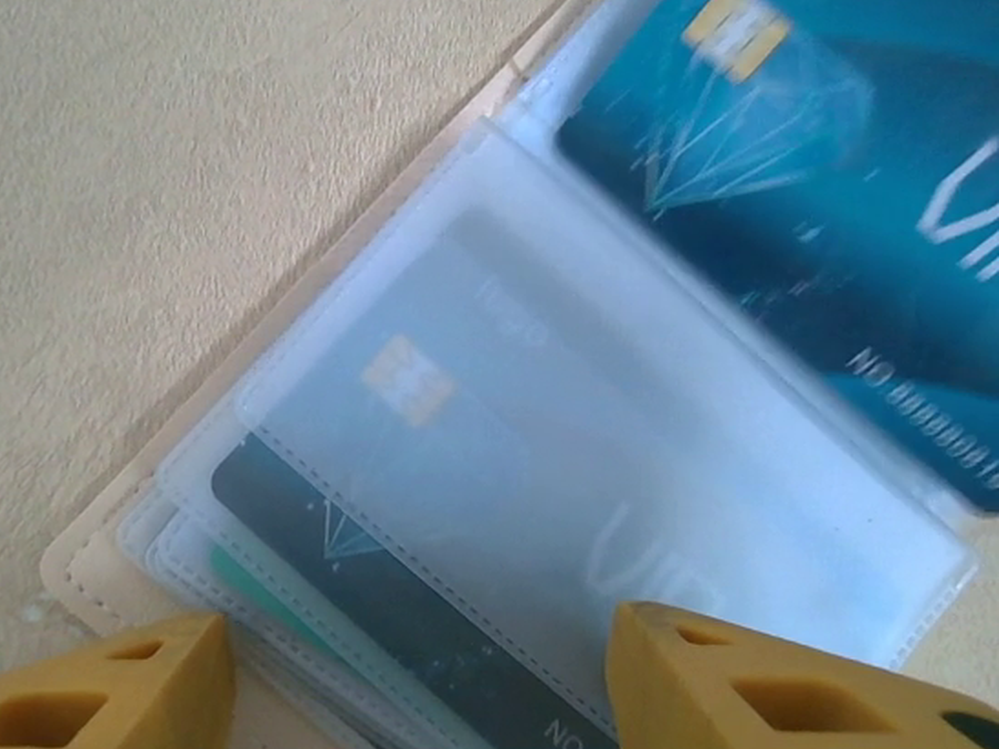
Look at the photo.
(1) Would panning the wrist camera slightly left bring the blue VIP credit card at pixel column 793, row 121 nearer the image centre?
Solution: No
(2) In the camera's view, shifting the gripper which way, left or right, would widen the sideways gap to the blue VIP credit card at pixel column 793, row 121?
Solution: Left
